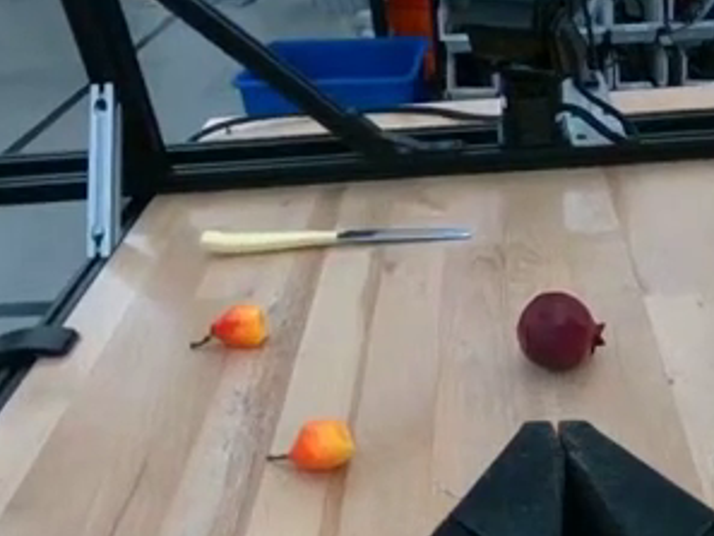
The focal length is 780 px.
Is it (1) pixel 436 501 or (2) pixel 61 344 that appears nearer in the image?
(1) pixel 436 501

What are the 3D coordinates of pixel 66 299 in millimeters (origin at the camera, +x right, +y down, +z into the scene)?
(-215, 25, 621)

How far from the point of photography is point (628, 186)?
0.651 m

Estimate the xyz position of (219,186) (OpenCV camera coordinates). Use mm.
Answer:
(-123, -74, 754)

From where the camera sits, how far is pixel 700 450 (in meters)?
0.390

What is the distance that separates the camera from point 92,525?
42.3cm

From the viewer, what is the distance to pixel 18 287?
230.1cm

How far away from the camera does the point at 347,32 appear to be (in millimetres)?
2762

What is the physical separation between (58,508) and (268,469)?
113 millimetres

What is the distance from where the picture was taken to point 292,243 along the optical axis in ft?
2.099

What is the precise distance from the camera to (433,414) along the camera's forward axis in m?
0.452

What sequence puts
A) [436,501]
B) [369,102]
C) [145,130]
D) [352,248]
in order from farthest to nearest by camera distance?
[369,102], [145,130], [352,248], [436,501]

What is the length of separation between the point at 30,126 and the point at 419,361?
300.5cm

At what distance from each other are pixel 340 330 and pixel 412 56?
1874 millimetres

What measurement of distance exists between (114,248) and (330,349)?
25.5 cm

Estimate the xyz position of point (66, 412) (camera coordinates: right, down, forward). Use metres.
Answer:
(-0.178, 0.091, 0.507)

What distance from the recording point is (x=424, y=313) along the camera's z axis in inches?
21.20

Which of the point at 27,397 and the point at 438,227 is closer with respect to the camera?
the point at 27,397

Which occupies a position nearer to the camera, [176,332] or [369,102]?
[176,332]

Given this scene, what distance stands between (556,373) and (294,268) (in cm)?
23.8

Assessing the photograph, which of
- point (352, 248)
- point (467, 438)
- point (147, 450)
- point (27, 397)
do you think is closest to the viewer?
point (467, 438)

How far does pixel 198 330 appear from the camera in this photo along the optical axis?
56.3cm

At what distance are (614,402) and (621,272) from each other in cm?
14.0
